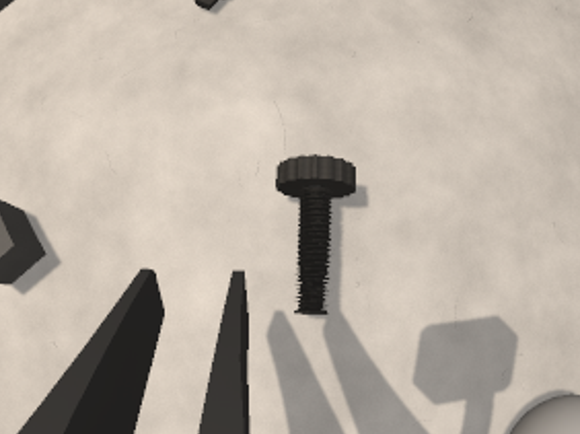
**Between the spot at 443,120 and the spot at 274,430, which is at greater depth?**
the spot at 443,120

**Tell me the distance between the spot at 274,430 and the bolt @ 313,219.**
11.0 centimeters

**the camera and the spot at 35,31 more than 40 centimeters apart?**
no

